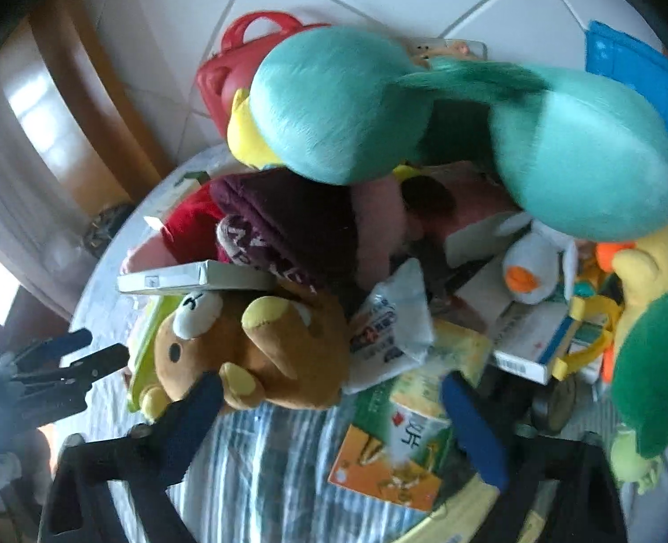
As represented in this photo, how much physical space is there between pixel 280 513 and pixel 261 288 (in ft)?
0.66

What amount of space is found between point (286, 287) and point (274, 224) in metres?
0.05

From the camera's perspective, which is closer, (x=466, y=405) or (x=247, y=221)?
(x=466, y=405)

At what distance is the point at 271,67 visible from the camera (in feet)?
0.33

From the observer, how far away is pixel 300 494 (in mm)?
173

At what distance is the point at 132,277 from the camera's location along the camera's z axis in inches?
6.20

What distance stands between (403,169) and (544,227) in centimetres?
13.4

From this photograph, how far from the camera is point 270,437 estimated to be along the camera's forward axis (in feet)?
0.68

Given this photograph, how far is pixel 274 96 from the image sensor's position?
106 mm

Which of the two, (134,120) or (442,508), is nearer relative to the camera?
(442,508)

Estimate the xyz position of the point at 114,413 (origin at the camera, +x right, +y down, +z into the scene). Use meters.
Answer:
(-0.298, 0.184, 0.240)

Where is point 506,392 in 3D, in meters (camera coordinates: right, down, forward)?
(0.137, 0.092, 0.168)

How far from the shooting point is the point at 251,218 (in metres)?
0.17

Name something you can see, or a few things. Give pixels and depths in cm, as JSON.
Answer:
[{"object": "snack packets", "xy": [396, 439], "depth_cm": 17.1}]

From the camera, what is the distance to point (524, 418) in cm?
15.2

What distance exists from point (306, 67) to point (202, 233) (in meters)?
0.25

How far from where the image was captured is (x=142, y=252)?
274mm
